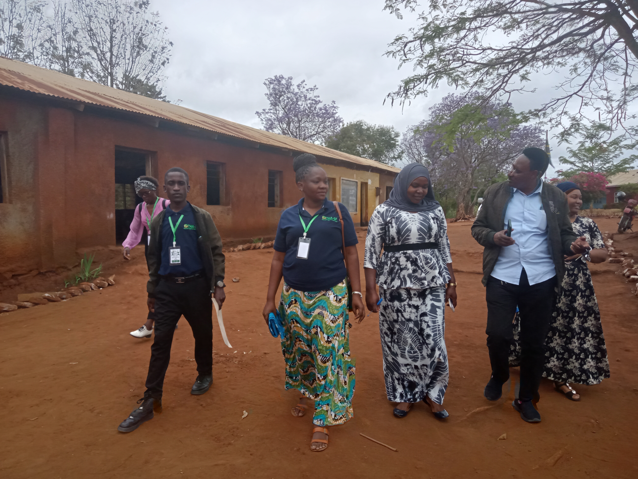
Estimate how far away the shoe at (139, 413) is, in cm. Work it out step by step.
Edges: (117, 429), (161, 400)
Real size parallel to the image plane ≈ 32.8 cm
Size in pixels = √((161 − 117)² + (429 − 400)²) = 53 px
Focal length ≈ 520 px
Depth = focal length × real size ÷ size in pixels = 520 × 32.8 ÷ 53 = 321.8 cm
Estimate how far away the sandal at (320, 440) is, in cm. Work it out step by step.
Edges: (319, 426), (319, 451)
Real size parallel to the image plane ≈ 14.2 cm
Size in pixels = 451 − 426 = 25 px
Depth = focal length × real size ÷ size in pixels = 520 × 14.2 ÷ 25 = 295.4 cm
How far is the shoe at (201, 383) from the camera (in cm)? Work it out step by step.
Edges: (190, 393), (211, 374)
Real size parallel to the image plane ≈ 21.1 cm
Size in pixels = √((211 − 190)² + (393 − 374)²) = 28 px
Depth = focal length × real size ÷ size in pixels = 520 × 21.1 ÷ 28 = 391.9 cm
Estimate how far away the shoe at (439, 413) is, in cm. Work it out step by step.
Edges: (422, 399), (448, 417)
Real size parallel to the image plane ≈ 20.7 cm
Size in pixels = √((448 − 422)² + (417 − 399)²) = 32 px
Depth = focal length × real size ÷ size in pixels = 520 × 20.7 ÷ 32 = 336.4 cm
